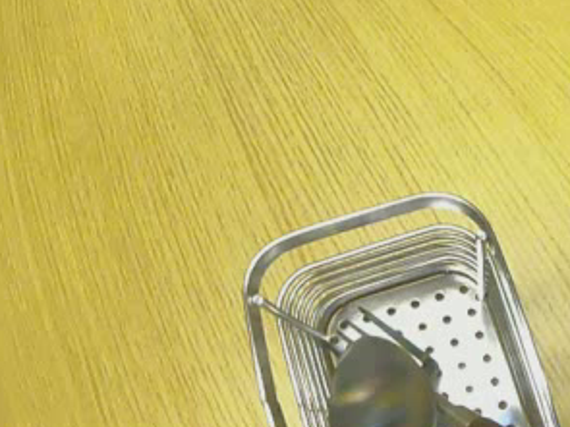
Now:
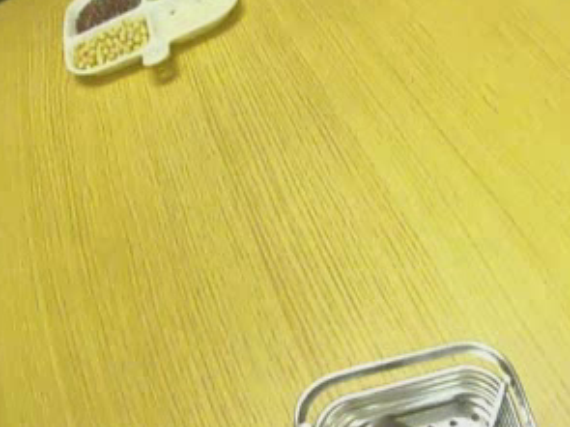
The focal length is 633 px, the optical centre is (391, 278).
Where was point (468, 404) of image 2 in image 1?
[452, 273]
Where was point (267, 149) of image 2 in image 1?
[239, 25]
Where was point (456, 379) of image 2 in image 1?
[434, 242]
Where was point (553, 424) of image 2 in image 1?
[551, 297]
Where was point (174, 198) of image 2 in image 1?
[145, 82]
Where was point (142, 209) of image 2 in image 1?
[112, 97]
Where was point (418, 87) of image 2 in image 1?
out of view
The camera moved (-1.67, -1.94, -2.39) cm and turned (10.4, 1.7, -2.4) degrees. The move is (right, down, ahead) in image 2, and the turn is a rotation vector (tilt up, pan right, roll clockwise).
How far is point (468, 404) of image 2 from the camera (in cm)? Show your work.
Same point in image 1: (452, 273)
Lens distortion: too large to triangulate
Estimated depth: about 27.6 cm
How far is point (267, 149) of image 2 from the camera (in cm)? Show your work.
Same point in image 1: (239, 25)
Lens distortion: too large to triangulate
Estimated depth: about 39.8 cm
